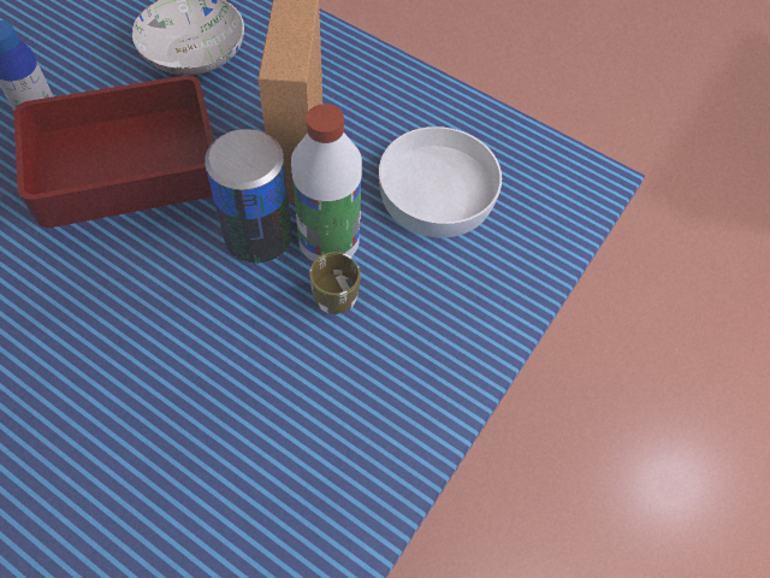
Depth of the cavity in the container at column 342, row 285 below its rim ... 3cm
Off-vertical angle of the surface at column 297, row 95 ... 0 deg
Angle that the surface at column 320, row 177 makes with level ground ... 63 deg
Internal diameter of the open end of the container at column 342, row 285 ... 4cm
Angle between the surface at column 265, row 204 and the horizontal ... 90 deg
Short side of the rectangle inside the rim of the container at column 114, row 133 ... 12cm
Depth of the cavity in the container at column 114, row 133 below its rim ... 4cm
